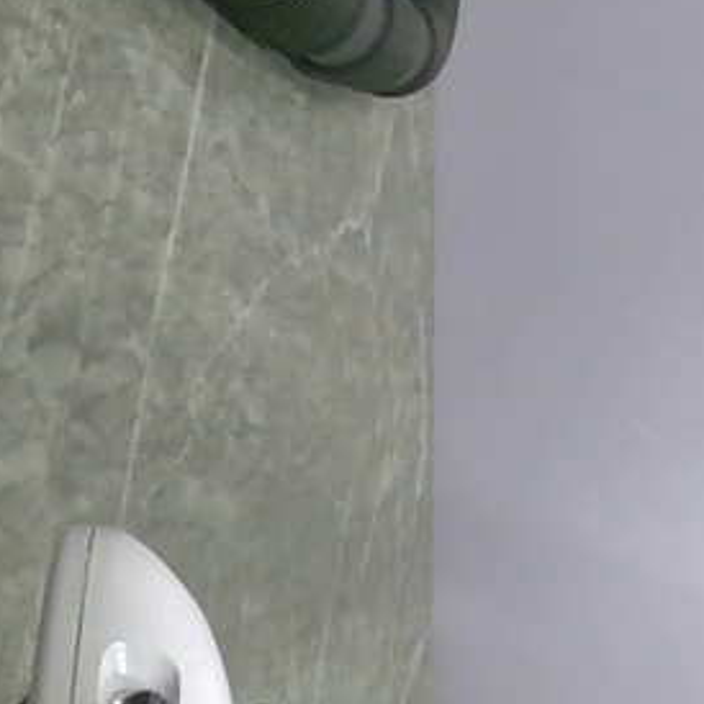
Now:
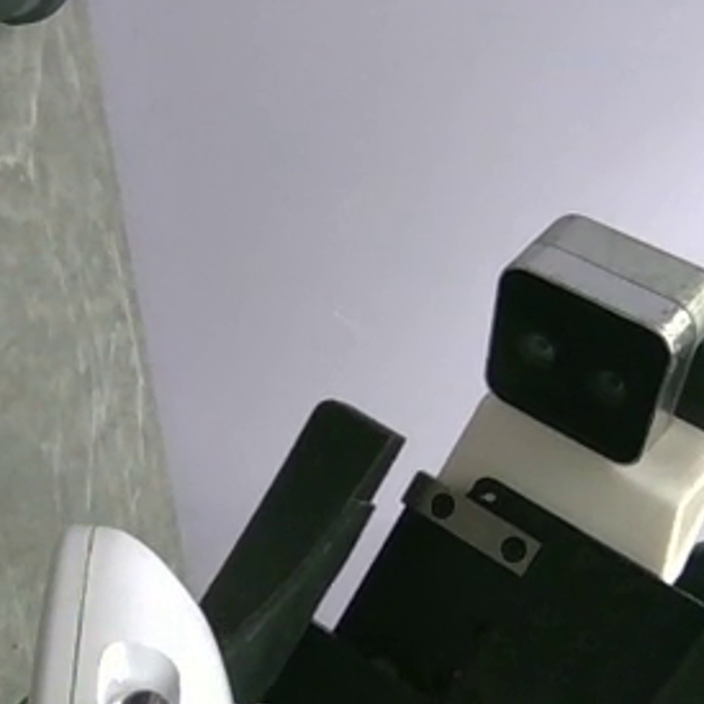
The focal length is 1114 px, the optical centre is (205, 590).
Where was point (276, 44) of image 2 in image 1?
[619, 143]
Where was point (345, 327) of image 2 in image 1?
[642, 434]
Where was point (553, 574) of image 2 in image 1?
moved
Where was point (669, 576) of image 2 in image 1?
moved
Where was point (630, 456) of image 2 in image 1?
moved
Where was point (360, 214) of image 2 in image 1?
[679, 322]
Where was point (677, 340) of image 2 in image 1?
moved
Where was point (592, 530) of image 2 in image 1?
moved
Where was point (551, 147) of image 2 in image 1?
out of view
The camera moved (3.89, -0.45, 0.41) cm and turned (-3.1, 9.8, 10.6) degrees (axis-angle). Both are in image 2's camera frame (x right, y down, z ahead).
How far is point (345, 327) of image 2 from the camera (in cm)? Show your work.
In image 1: (642, 434)
Lens distortion: small
Corrected for the turn = (642, 434) rotated by (3.1, -9.8, -10.6) degrees = (399, 323)
Disparity in x = 399 − 345 = 54 px
Pixels from centre = 399 − 205 = 194 px
Depth = (focal length × move right − pixels from centre × move ahead) / disparity = (1114 × 3.89 − 194 × 0.41) / 54 = (4333.46 − 79.54) / 54 = 4253.92 / 54 = 78.8 cm
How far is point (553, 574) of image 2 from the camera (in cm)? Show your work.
In image 1: it moved, so can't triangulate
Depth ≈ 23.6 cm
